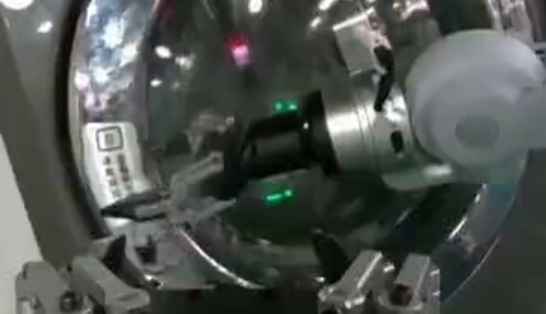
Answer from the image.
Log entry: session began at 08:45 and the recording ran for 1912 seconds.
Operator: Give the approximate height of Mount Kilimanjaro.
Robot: Mount Kilimanjaro is about 5,895 metres tall.
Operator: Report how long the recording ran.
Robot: 1912 seconds
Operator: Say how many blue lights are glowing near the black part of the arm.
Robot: The lights glowing near the black part of the arm are green, not blue.
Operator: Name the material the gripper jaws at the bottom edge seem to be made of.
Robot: Grey metal
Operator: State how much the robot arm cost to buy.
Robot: Can't tell from the photo.
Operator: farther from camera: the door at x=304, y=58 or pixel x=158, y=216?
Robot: I think the door at x=304, y=58.
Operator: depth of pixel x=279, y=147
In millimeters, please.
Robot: Around 392 millimetres.
